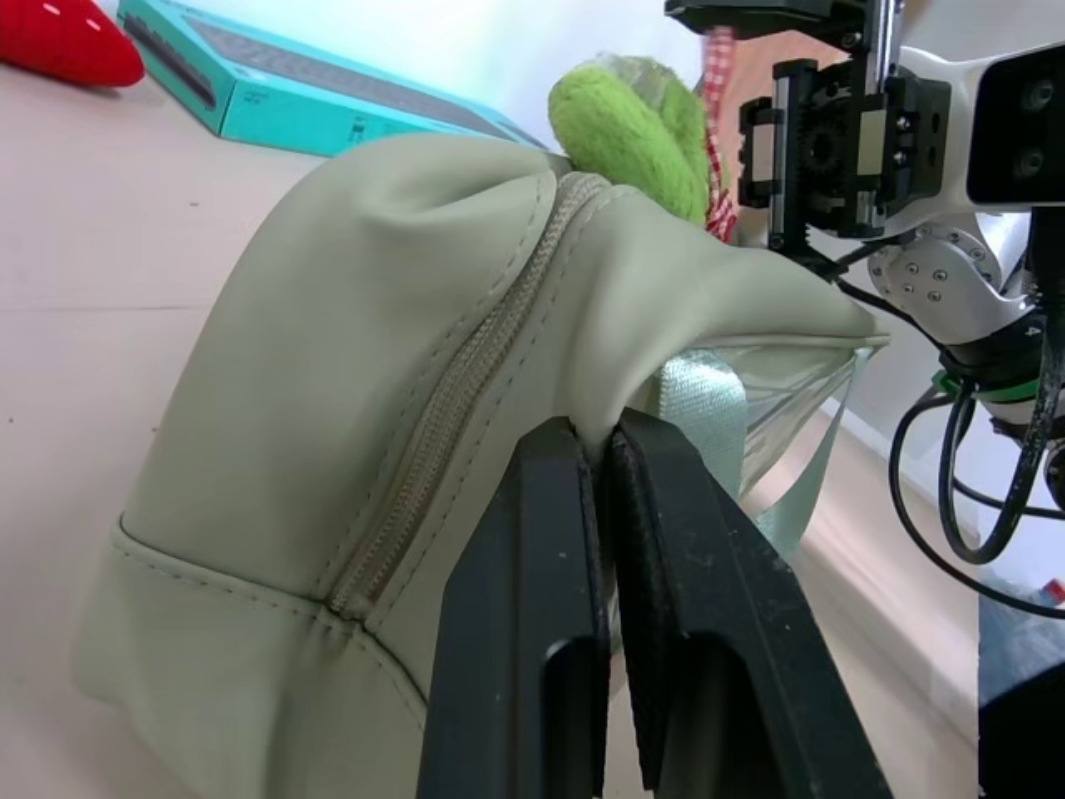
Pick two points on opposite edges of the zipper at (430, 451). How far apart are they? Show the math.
Real span ≈ 9.0 cm
Opposite edges: (341, 613), (584, 175)
Apparent span = sqrt((584 - 341)^2 + (613 - 175)^2) = 501 px
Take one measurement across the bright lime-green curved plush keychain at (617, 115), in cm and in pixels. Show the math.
Real span ≈ 3.7 cm
Opposite edges: (555, 86), (706, 157)
Apparent span = sqrt((706 - 555)^2 + (157 - 86)^2) = 167 px
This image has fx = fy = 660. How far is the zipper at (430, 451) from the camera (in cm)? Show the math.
Depth = focal length * real span / apparent span = 660 * 9.0 / 501 = 11.9 cm
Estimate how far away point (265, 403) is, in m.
0.112
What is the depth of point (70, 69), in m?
0.383
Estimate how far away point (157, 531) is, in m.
0.116
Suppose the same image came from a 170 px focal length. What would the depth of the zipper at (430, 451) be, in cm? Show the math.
Depth = focal length * real span / apparent span = 170 * 9.0 / 501 = 3.1 cm
